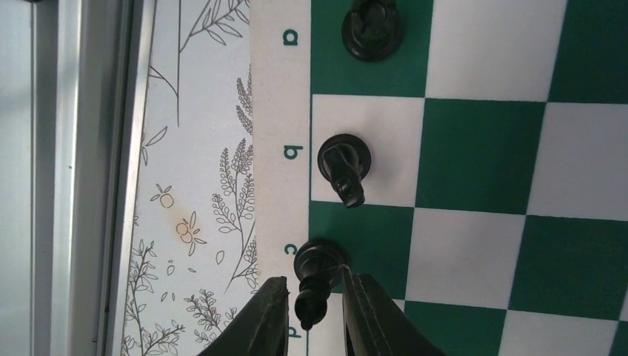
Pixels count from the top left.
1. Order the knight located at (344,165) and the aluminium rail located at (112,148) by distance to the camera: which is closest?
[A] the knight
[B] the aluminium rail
[A]
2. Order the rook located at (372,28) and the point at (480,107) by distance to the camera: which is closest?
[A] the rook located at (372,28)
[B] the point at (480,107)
[A]
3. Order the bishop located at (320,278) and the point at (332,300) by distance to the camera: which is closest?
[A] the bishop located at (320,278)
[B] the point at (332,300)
[A]
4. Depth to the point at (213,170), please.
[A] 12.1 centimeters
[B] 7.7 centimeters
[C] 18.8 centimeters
[A]
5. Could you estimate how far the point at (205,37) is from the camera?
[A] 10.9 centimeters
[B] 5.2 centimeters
[A]
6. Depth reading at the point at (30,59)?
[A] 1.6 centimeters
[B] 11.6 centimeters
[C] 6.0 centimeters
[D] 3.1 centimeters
[B]
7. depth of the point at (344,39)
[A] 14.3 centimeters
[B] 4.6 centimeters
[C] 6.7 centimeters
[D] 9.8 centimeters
[D]
